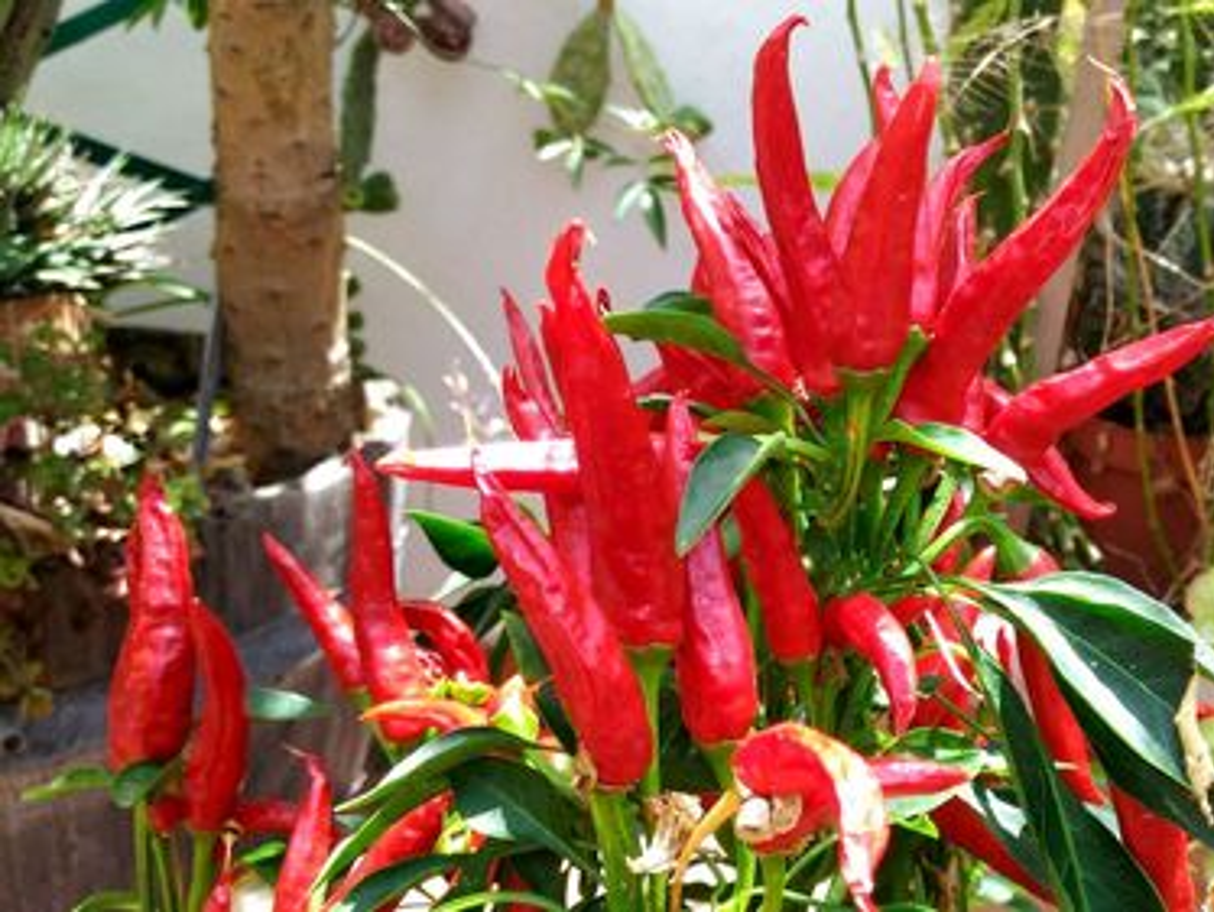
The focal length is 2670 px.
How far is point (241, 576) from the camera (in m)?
0.837
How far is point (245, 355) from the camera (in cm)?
91.9
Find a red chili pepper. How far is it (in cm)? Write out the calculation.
Pixel: (615, 462)
Edges: (559, 235), (657, 644)
Apparent span = √((657 - 559)² + (644 - 235)²) = 421 px
Actual span ≈ 7.4 cm
Distance = focal length · actual span / apparent span = 2670 · 7.4 / 421 = 46.9 cm
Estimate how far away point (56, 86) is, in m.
1.216
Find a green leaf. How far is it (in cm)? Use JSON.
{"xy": [1134, 702], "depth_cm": 47.0}
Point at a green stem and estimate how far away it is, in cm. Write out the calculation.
Pixel: (650, 702)
Edges: (650, 647), (654, 793)
Apparent span = √((654 - 650)² + (793 - 647)²) = 146 px
Actual span ≈ 2.6 cm
Distance = focal length · actual span / apparent span = 2670 · 2.6 / 146 = 47.5 cm
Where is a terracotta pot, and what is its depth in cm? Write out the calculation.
Pixel: (1140, 501)
Edges: (1102, 420), (1173, 589)
Apparent span = √((1173 - 1102)² + (589 - 420)²) = 183 px
Actual span ≈ 6.7 cm
Distance = focal length · actual span / apparent span = 2670 · 6.7 / 183 = 97.8 cm
